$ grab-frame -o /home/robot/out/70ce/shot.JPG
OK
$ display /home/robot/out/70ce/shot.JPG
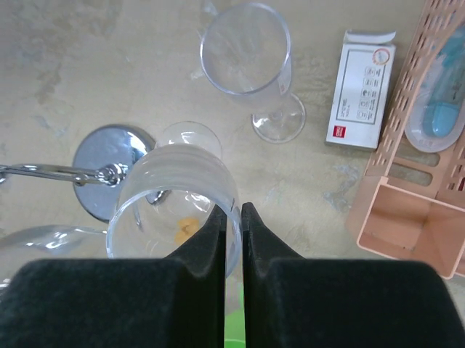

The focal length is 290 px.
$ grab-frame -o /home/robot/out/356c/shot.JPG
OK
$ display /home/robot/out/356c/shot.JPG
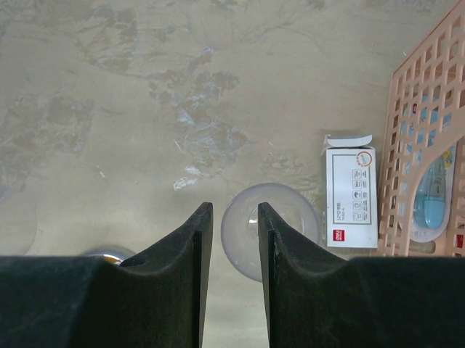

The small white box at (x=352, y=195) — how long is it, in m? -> ~0.111 metres
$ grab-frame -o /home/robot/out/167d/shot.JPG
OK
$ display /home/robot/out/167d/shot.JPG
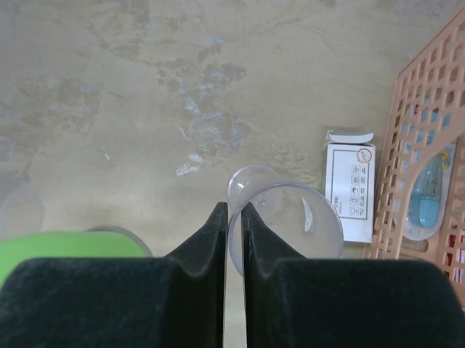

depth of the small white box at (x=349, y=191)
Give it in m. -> ~0.324 metres
